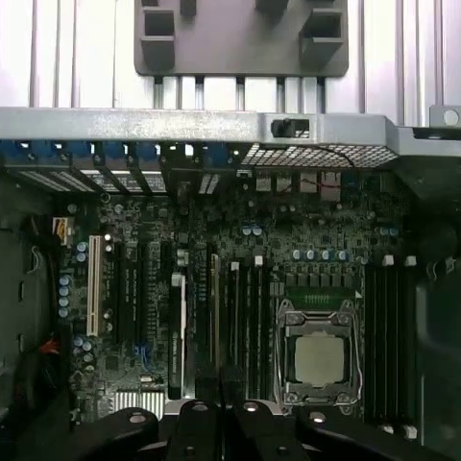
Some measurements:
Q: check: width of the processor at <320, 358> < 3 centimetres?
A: nope
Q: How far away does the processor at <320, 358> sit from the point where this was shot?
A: 33.2 centimetres
